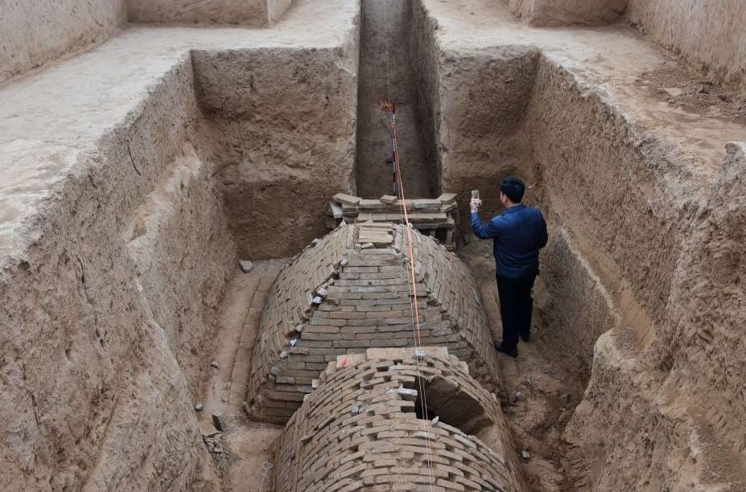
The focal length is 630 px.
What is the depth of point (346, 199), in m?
5.891
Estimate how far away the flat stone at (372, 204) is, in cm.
569.9
